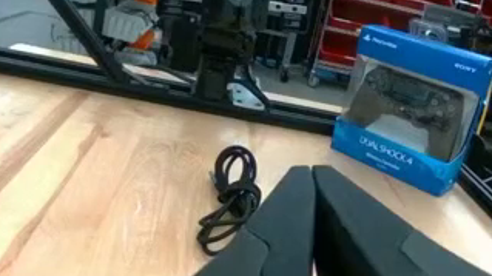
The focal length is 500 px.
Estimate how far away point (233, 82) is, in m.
0.787
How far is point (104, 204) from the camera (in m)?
0.453
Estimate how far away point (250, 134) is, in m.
0.702
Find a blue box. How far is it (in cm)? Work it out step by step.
Position in the image: (420, 80)
Edges: (391, 173), (431, 40)
Span in the image = √((431 - 391)² + (173 - 40)²) = 139 px
Real span ≈ 18.1 cm
Distance = focal length · real span / span in the image = 500 · 18.1 / 139 = 65.1 cm
